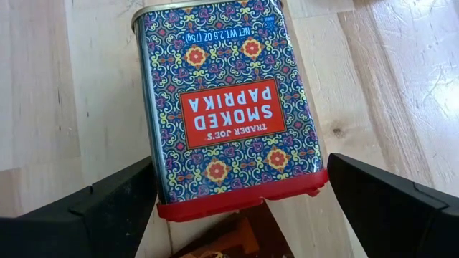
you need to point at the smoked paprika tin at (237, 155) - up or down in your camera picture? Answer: up
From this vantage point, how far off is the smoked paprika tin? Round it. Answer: 8 centimeters
